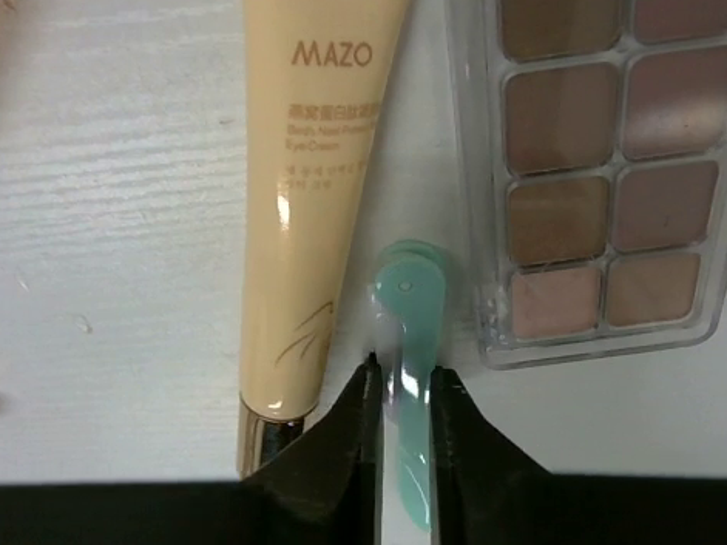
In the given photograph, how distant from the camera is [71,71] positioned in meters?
0.10

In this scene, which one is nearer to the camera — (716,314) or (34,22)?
(34,22)

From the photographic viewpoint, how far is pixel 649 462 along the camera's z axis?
0.552ft

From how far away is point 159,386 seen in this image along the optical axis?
15.0 cm

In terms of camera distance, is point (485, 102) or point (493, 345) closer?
point (485, 102)

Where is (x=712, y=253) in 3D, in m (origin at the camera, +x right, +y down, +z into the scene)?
(0.073, -0.004, 0.122)

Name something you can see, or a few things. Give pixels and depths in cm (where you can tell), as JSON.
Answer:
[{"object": "cream MAZO tube", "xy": [312, 161], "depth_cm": 10.1}, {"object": "clear eyeshadow palette", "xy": [622, 130]}]

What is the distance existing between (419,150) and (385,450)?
86mm

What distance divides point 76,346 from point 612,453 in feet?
0.47

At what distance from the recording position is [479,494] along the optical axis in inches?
2.76

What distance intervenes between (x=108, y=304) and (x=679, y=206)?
0.12 metres

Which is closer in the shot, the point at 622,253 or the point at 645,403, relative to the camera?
the point at 622,253

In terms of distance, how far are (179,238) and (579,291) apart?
0.08 m

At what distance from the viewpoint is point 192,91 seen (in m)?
0.11

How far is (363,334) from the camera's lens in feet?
0.46

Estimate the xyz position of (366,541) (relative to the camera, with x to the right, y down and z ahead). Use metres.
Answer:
(0.001, 0.045, 0.101)

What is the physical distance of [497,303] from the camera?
130mm

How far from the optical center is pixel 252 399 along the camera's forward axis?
132 millimetres
